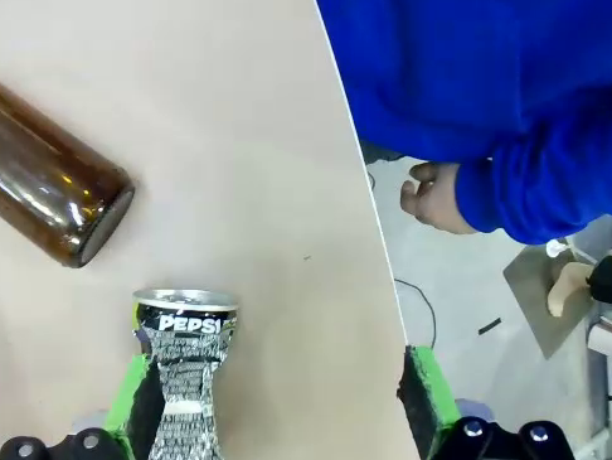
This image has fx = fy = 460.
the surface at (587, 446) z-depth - 1.37 m
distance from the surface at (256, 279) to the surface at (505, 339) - 1.24 m
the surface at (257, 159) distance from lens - 0.25 m
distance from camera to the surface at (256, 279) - 0.25 m
